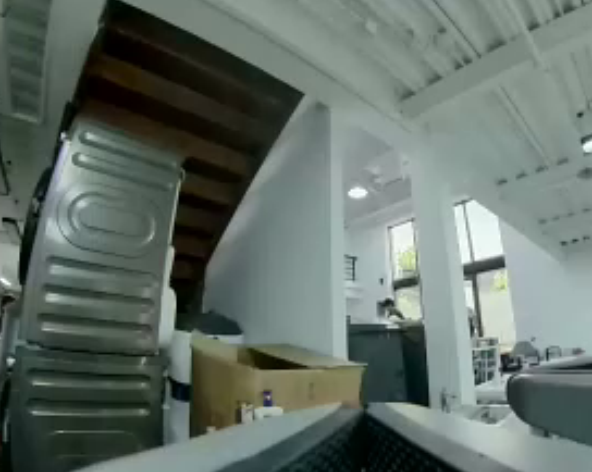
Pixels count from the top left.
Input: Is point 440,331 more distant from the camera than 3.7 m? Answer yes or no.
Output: no
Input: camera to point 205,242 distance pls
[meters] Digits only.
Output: 2.74
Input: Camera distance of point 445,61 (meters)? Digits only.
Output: 1.87
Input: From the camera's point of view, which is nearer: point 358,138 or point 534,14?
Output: point 534,14
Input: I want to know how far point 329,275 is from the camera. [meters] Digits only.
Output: 1.68
